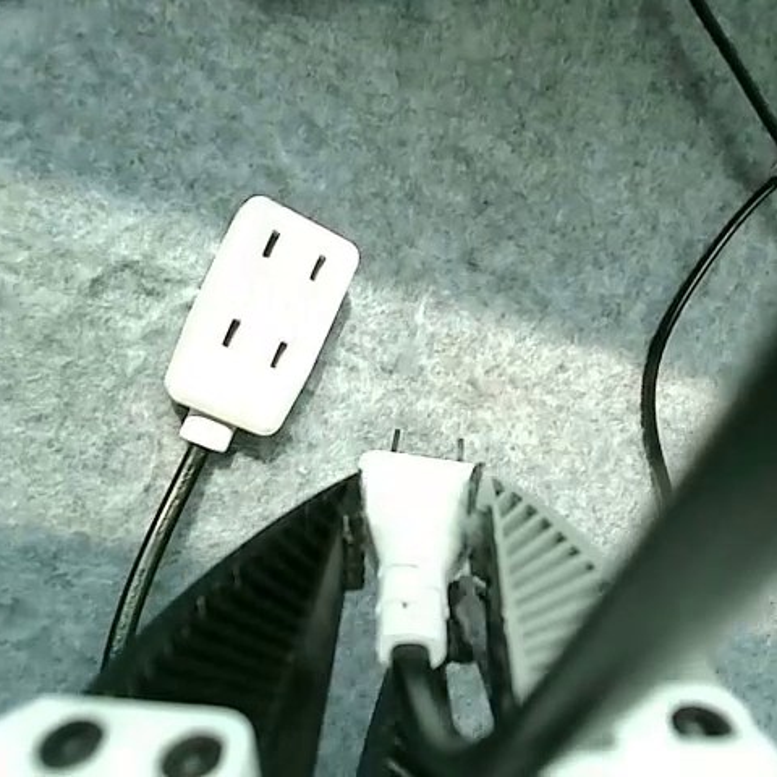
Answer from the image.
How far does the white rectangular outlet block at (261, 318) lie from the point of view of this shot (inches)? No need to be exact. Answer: About 7 in
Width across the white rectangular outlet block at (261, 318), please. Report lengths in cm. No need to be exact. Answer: About 3 cm
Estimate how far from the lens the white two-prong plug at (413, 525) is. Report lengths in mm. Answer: About 129 mm
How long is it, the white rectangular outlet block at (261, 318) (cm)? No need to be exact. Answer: About 6 cm
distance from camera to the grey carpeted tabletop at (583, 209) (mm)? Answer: About 225 mm
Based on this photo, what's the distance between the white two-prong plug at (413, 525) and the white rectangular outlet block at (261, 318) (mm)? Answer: About 85 mm
